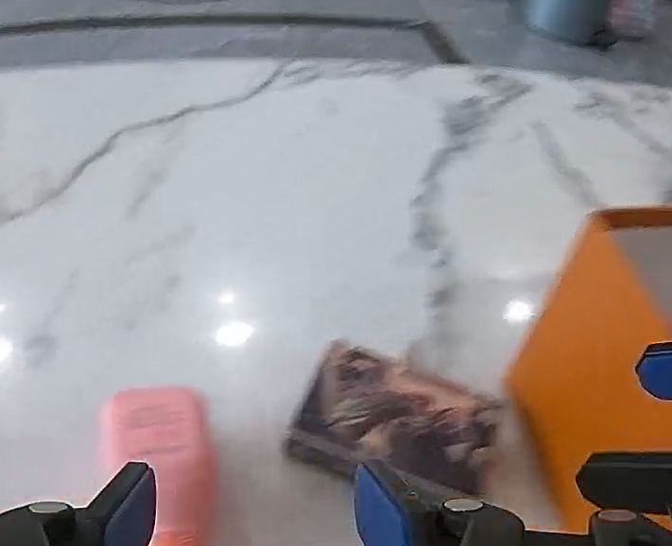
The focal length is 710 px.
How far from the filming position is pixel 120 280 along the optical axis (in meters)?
0.367

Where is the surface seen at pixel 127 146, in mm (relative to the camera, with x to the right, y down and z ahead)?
(-136, -85, 448)

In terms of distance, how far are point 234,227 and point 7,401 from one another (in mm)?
168

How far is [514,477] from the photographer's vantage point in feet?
1.057

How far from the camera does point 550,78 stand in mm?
625

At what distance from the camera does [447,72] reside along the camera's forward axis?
1.943 ft

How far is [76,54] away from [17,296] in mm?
1126

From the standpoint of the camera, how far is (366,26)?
1.564m

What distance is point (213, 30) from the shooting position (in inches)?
56.97

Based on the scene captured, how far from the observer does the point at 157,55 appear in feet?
4.412

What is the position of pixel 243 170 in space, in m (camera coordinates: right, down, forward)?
(-0.059, -0.066, 0.450)

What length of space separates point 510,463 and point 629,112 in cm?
42.1

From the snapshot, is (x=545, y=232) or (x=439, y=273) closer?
(x=439, y=273)

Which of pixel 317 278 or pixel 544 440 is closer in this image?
pixel 544 440

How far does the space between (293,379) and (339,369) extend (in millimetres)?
32

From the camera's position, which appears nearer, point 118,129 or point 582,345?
point 582,345

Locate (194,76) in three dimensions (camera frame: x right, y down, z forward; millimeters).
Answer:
(-106, -152, 521)

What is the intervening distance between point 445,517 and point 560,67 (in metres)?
1.678

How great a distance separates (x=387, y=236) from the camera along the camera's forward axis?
426mm

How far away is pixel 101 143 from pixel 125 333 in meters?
0.165

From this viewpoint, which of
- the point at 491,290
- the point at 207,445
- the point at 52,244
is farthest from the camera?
the point at 491,290

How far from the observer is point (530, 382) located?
13.18 inches

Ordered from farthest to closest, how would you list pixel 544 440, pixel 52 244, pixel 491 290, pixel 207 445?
pixel 491 290
pixel 52 244
pixel 544 440
pixel 207 445
